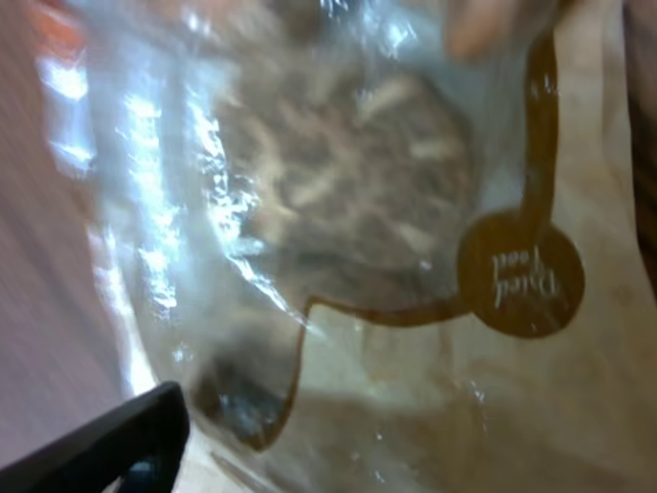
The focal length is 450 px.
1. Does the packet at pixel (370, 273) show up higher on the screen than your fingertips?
yes
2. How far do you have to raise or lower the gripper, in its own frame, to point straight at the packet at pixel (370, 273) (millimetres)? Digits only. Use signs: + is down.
-21
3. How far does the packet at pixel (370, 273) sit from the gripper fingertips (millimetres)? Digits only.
31
